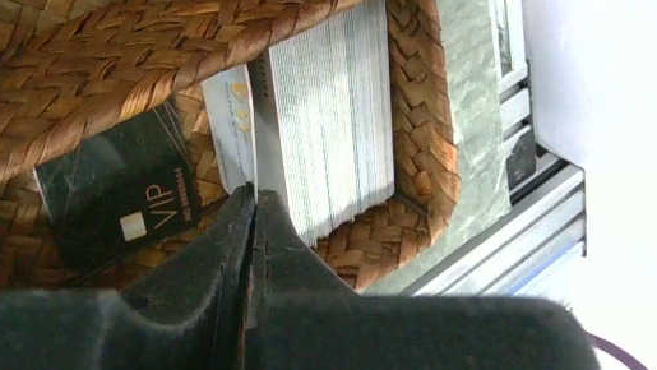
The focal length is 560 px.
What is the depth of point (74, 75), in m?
0.140
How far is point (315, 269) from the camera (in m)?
0.089
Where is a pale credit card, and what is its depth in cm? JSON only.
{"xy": [234, 124], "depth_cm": 19.0}
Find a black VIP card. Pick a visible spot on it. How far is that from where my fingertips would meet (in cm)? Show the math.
Where the fingertips would meet: at (256, 200), depth ≈ 14.9 cm
Black VIP card: at (115, 190), depth ≈ 21.1 cm
Forward = object depth − fingertip depth = 21.1 − 14.9 = 6.2 cm
Right of the fingertips ≈ -5.6 cm
Down from the fingertips ≈ 0.4 cm
Distance = √(forward² + right² + down²) = √(6.2² + (-5.6)² + 0.4²) = 8.4 cm
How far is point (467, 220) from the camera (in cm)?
33.5
